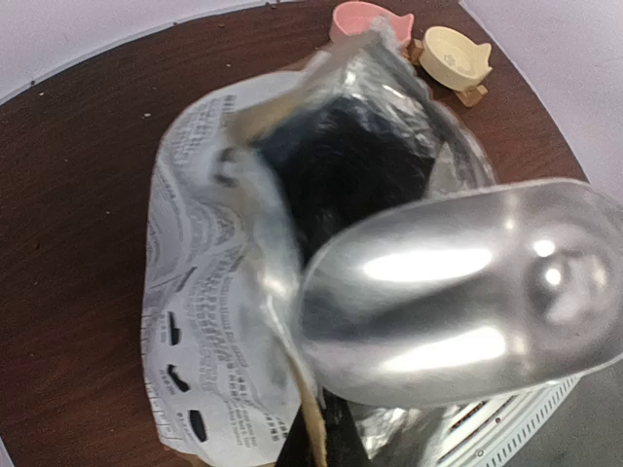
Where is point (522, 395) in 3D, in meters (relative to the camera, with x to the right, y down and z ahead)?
(0.290, 0.219, 0.375)

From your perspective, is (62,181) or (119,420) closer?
(119,420)

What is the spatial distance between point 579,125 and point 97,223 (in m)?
0.91

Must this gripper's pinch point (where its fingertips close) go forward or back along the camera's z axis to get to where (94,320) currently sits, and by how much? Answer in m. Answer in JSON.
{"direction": "forward", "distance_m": 0.205}

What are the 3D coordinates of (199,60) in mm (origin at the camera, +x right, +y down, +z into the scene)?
(-179, -269, 411)

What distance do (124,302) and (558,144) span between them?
79.6cm

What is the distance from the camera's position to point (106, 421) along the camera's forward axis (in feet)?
0.89

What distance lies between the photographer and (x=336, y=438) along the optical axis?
69 millimetres

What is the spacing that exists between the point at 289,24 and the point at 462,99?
321 millimetres

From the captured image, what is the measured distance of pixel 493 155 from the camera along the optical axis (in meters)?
0.48

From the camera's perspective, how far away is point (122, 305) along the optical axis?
0.31m

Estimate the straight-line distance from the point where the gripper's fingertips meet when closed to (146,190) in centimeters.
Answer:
34.7

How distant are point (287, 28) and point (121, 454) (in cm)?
64.3

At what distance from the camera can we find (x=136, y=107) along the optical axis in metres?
0.37

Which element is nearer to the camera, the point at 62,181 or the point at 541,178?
the point at 62,181

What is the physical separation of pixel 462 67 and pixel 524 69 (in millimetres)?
278

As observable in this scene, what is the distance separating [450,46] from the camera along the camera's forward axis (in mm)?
488

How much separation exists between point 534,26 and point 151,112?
0.80 meters

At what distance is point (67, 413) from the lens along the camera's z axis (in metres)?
0.26

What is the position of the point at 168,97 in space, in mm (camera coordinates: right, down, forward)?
(-206, -199, 386)

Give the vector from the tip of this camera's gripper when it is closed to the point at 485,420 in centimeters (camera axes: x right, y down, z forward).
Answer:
(21.9, 18.4, 26.3)

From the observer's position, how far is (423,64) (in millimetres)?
474

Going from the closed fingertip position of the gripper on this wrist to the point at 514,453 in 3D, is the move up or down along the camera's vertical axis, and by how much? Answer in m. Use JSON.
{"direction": "down", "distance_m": 0.251}

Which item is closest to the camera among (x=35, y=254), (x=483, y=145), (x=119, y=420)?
(x=119, y=420)

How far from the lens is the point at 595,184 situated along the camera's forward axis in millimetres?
544

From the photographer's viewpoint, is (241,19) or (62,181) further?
(241,19)

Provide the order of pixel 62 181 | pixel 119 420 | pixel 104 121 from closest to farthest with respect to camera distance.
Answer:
pixel 119 420 → pixel 62 181 → pixel 104 121
